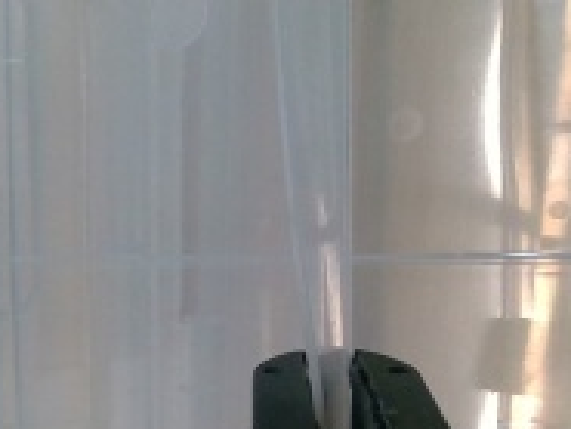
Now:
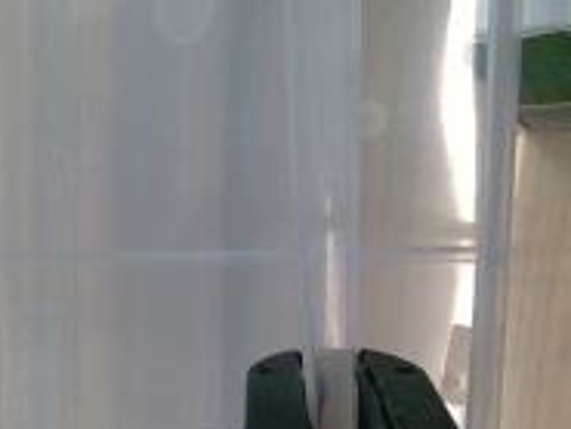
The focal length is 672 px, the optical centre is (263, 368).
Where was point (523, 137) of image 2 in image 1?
out of view
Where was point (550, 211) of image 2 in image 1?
out of view
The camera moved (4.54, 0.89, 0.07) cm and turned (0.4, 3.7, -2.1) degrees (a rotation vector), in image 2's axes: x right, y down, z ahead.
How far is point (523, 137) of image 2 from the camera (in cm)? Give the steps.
Same point in image 1: out of view, so can't triangulate
Estimated depth: about 23.8 cm
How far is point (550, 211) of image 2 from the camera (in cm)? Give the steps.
Same point in image 1: out of view, so can't triangulate
Estimated depth: about 23.6 cm
